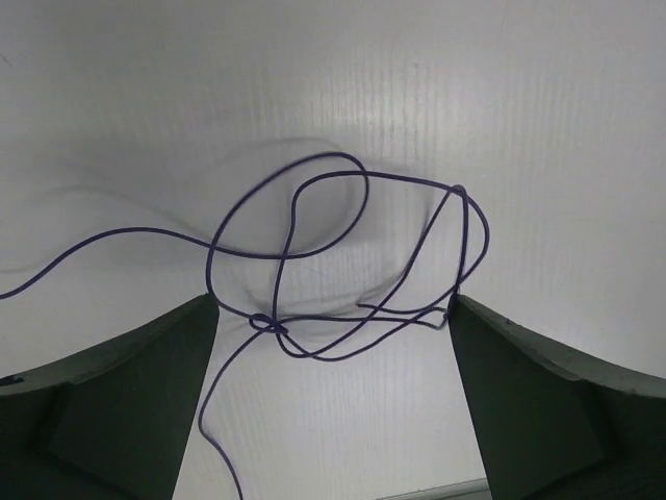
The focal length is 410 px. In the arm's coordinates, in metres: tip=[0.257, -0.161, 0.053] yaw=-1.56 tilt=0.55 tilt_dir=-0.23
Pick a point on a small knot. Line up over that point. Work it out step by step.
Small knot: pixel (272, 327)
Spot straight below the gripper: (303, 257)
Gap right in the image ≈ -0.017 m
Gap up in the image ≈ -0.038 m
Image right, in the arm's axes = (cos(yaw), sin(yaw)) = (cos(-1.56), sin(-1.56)) = (0.011, -1.000)
Image up, in the arm's axes = (-sin(yaw), cos(yaw)) = (1.000, 0.011)
Move = gap right * image right + gap up * image up = -0.017 * (0.011, -1.000) + (-0.038) * (1.000, 0.011) = (-0.038, 0.017) m
New position = tip + move = (0.257, -0.161) + (-0.038, 0.017) = (0.219, -0.144) m
Distance to move = sqrt((-0.038)^2 + 0.017^2) = 0.042 m
Lined up before the move (within 0.02 m)? 0.042 >= 0.02, so no
